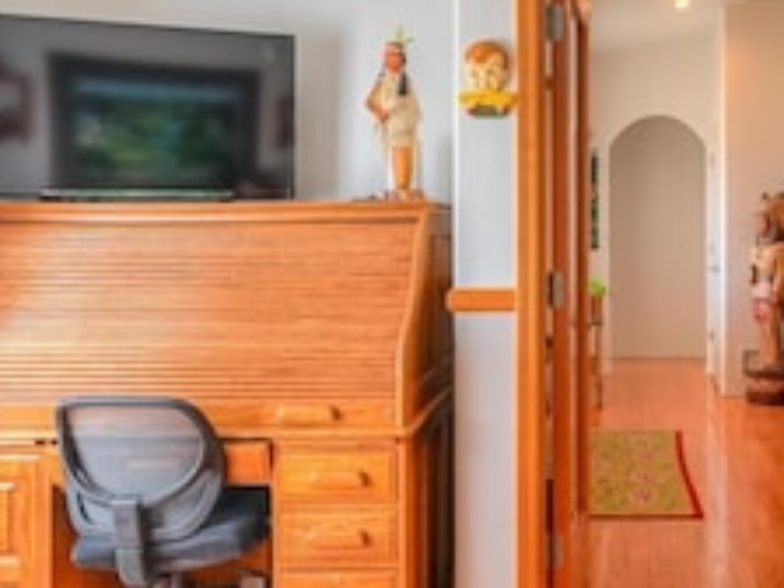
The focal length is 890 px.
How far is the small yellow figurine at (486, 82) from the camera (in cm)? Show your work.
Endpoints: (487, 38), (487, 117)
Real size ≈ 21.0 cm
Size in pixels = 117 − 38 = 79 px
Distance from the camera = focal length × real size ÷ size in pixels = 890 × 21.0 ÷ 79 = 236.6 cm
